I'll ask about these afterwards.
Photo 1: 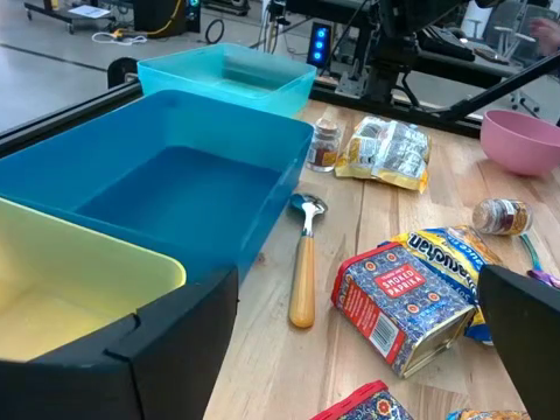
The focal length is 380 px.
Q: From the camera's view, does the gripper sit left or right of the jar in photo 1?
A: left
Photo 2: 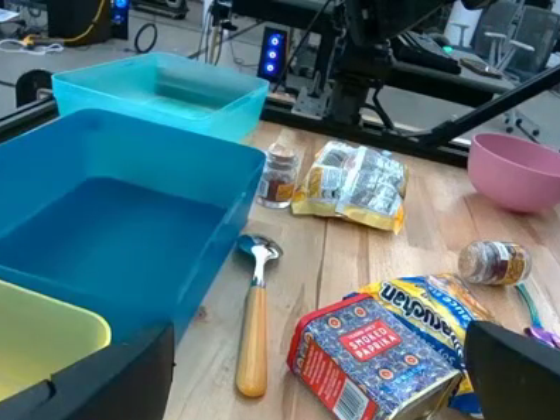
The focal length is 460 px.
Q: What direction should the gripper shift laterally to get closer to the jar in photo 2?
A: right
